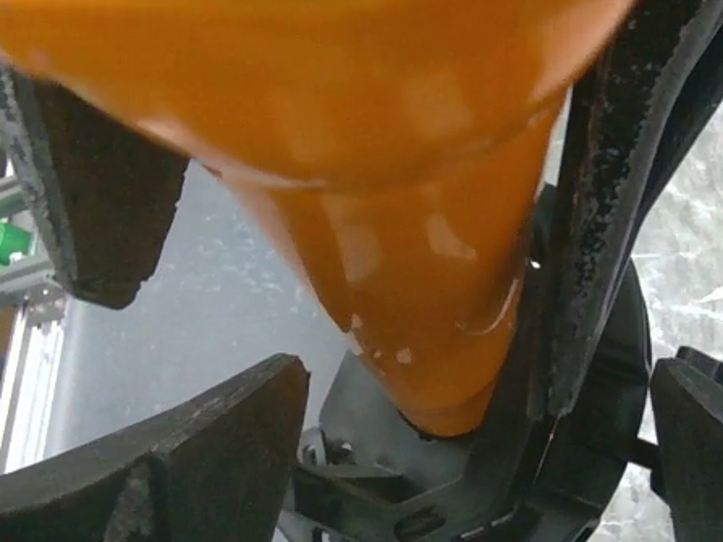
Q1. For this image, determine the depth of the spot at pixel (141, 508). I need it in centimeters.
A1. About 9.1 centimeters

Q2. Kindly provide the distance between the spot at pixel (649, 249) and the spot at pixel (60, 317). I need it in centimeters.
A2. About 59.3 centimeters

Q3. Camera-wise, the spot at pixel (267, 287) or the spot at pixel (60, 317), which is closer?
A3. The spot at pixel (267, 287)

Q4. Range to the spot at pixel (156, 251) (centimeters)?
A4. About 11.7 centimeters

